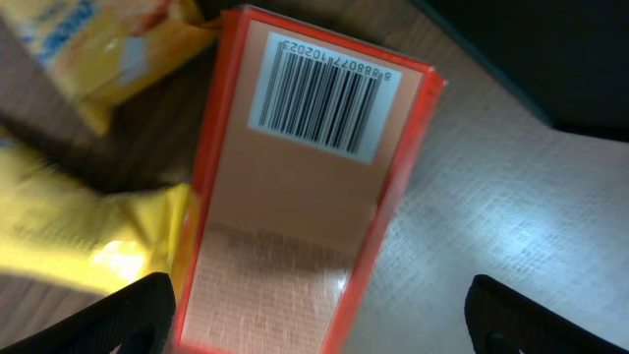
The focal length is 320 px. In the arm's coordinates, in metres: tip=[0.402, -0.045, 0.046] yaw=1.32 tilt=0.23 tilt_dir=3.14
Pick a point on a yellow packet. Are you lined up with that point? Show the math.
Yellow packet: at (108, 44)
Where the gripper would land: (316, 265)
Error right in the picture ≈ -0.076 m
Error up in the picture ≈ 0.074 m
Picture right, in the arm's axes = (cos(yaw), sin(yaw)) = (cos(1.32), sin(1.32)) = (0.248, 0.969)
Picture up, in the arm's axes = (-sin(yaw), cos(yaw)) = (-0.969, 0.248)
Move = error right × picture right + error up × picture up = -0.076 × (0.248, 0.969) + 0.074 × (-0.969, 0.248) = (-0.091, -0.055) m
Goal = tip + move = (0.402, -0.045) + (-0.091, -0.055) = (0.311, -0.100) m
Length of the move = √((-0.091)² + (-0.055)²) = 0.106 m
Lined up (within 0.02 m)? 0.106 ≥ 0.02, so no
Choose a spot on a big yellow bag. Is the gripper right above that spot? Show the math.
Big yellow bag: at (85, 240)
Where the gripper would land: (316, 265)
Error right in the picture ≈ -0.092 m
Error up in the picture ≈ 0.001 m
Picture right, in the arm's axes = (cos(yaw), sin(yaw)) = (cos(1.32), sin(1.32)) = (0.248, 0.969)
Picture up, in the arm's axes = (-sin(yaw), cos(yaw)) = (-0.969, 0.248)
Move = error right × picture right + error up × picture up = -0.092 × (0.248, 0.969) + 0.001 × (-0.969, 0.248) = (-0.024, -0.089) m
Goal = tip + move = (0.402, -0.045) + (-0.024, -0.089) = (0.378, -0.134) m
Length of the move = √((-0.024)² + (-0.089)²) = 0.092 m
Lined up (within 0.02 m)? 0.092 ≥ 0.02, so no
